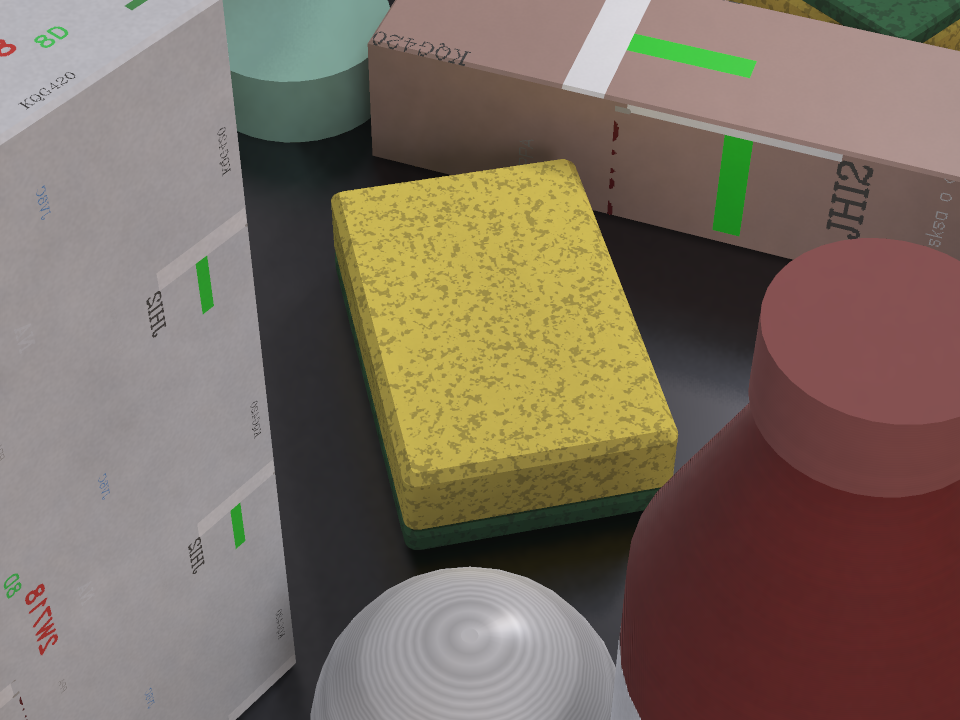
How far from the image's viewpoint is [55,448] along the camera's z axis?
29.2cm

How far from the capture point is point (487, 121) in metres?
0.47

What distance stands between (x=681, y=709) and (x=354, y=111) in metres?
0.27

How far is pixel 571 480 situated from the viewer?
0.41 metres

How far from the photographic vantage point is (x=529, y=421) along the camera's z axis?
40.6 centimetres

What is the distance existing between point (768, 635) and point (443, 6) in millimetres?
268

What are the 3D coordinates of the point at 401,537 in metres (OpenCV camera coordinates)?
(-0.017, 0.038, 0.416)

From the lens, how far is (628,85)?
459mm

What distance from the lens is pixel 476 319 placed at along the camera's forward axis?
42.5 centimetres

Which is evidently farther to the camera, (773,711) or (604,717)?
(604,717)

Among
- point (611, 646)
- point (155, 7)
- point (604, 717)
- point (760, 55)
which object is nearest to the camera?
point (155, 7)

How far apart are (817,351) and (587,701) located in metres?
0.12

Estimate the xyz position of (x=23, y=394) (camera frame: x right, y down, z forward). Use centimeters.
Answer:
(-6.5, 0.5, 28.0)

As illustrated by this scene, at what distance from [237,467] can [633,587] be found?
0.10m

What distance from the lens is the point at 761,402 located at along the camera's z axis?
0.23 metres

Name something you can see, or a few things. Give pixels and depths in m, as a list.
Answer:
- cap (300, 65): 0.490 m

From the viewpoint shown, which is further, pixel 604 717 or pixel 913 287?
pixel 604 717

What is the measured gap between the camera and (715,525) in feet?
0.81
